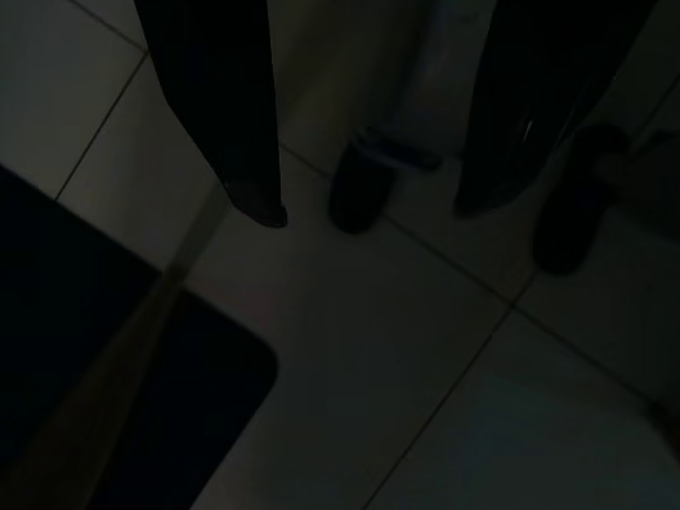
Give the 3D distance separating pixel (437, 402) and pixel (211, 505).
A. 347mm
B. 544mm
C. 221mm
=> A
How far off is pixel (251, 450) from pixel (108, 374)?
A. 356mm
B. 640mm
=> A
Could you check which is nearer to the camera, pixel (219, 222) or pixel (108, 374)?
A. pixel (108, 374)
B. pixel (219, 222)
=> A
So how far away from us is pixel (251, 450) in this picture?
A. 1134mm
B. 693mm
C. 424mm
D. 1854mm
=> B
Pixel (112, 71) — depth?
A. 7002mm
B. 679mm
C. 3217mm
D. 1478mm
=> B
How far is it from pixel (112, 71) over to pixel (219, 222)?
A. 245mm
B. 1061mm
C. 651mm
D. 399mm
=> A
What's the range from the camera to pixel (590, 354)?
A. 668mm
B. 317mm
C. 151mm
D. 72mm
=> A
